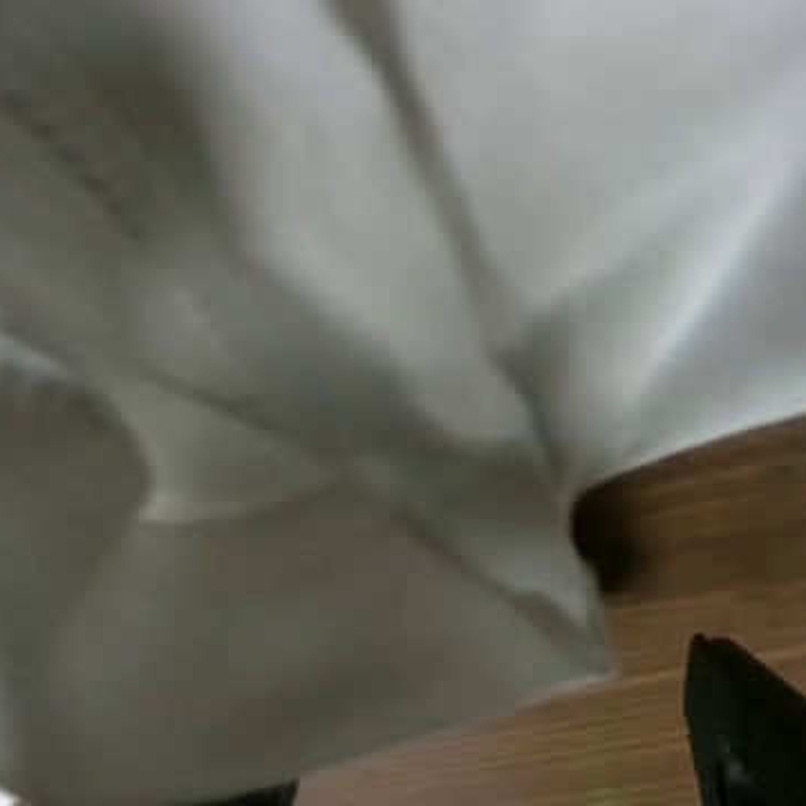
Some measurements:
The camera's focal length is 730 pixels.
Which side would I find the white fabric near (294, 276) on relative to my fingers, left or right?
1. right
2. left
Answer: 2. left
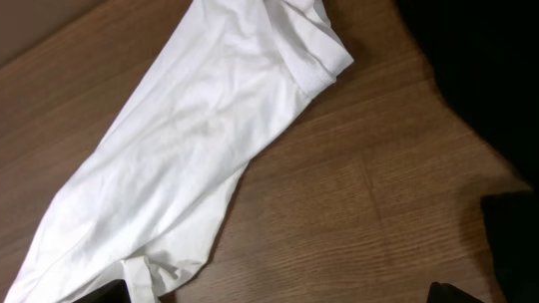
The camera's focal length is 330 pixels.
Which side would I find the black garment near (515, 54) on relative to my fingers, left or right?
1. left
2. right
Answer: 2. right
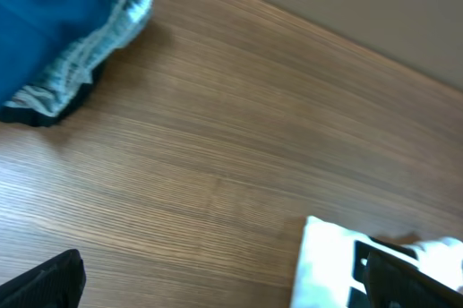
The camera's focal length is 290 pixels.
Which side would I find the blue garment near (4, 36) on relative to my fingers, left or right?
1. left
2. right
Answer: 1. left
